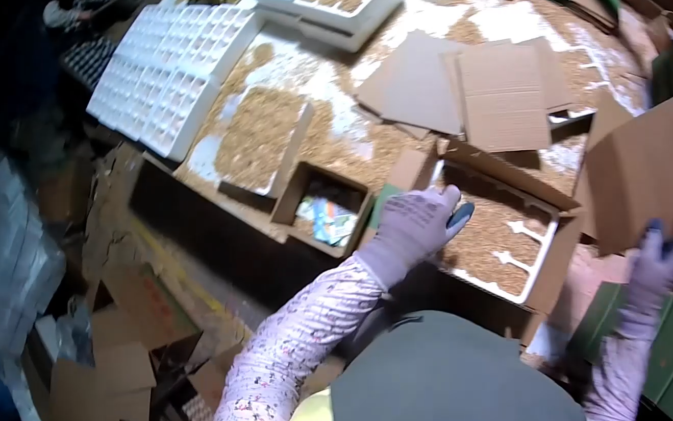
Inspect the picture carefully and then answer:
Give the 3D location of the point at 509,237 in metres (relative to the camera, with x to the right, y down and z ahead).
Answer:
(0.291, 0.042, 0.472)

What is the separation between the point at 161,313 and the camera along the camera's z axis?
1302 millimetres

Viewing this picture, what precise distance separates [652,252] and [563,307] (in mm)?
436

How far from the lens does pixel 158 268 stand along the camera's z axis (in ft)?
5.31

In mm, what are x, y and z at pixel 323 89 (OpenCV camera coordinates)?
(-43, -304, 752)

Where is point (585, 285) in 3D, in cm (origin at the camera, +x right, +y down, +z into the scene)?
(57.8, 16.8, 54.9)

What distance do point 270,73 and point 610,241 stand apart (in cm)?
85.5

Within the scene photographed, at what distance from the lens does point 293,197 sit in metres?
0.65

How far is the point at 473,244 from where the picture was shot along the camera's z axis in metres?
0.49

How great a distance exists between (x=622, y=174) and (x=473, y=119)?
37.2 centimetres

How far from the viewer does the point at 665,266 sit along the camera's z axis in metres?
0.19

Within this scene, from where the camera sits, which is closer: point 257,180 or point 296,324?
point 296,324

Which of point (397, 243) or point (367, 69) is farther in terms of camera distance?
point (367, 69)

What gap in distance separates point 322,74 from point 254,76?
0.663 ft

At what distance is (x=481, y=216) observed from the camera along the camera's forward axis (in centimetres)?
49.6

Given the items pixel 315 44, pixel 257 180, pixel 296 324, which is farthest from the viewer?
pixel 315 44

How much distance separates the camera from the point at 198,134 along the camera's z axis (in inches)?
31.93

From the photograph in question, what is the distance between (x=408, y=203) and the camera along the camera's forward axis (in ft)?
1.21

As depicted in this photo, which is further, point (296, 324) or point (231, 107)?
point (231, 107)

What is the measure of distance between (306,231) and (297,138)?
0.21 metres

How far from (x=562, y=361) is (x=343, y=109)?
2.682 feet

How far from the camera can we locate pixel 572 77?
538mm

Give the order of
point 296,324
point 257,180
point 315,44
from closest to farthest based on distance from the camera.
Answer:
1. point 296,324
2. point 257,180
3. point 315,44
